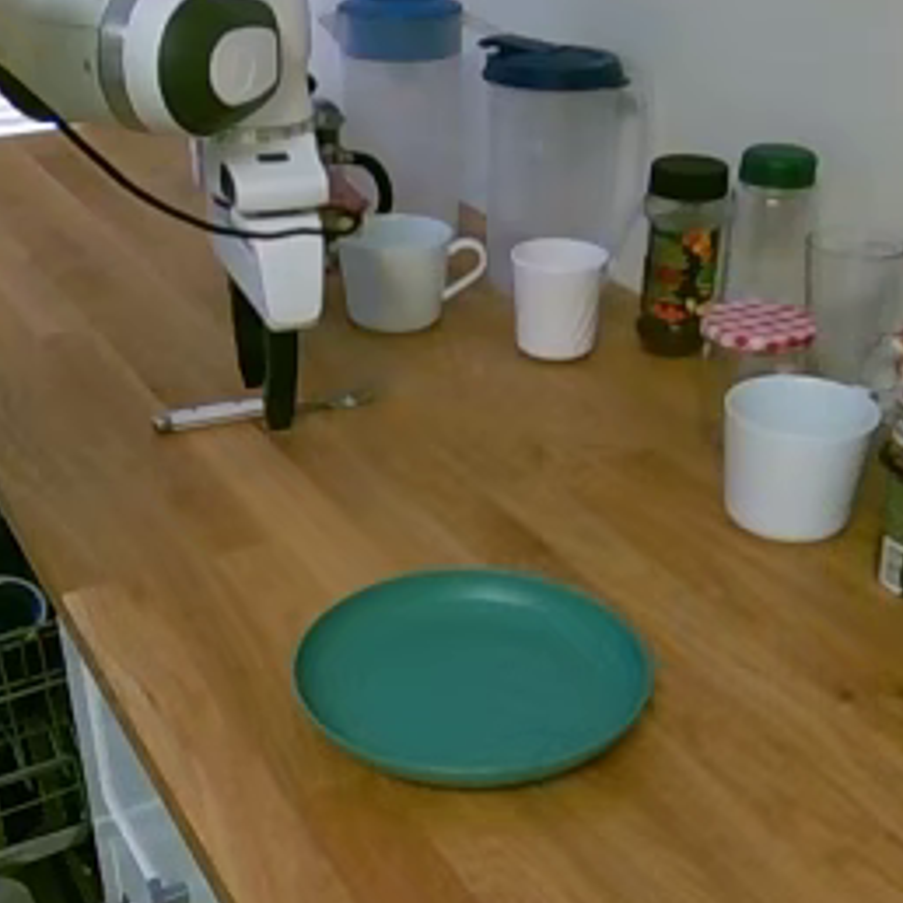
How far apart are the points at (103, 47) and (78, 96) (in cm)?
4.2
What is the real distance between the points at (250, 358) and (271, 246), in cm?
18.8
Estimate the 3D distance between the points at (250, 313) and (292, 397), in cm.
9.8
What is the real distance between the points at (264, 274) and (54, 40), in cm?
19.0
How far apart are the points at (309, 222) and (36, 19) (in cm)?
20.7
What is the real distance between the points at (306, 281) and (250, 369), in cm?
18.1
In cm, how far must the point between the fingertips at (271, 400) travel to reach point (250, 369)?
4.3
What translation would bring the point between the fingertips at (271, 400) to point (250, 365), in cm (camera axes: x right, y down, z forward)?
-2.0, -3.2, 2.3
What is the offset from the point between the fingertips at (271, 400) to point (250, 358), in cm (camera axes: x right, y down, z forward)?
-1.9, -3.7, 1.9
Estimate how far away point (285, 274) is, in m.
0.909
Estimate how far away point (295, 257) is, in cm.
90.7
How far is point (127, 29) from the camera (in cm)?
80.5
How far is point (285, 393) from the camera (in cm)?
100.5
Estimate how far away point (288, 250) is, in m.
0.904
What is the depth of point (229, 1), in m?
0.819
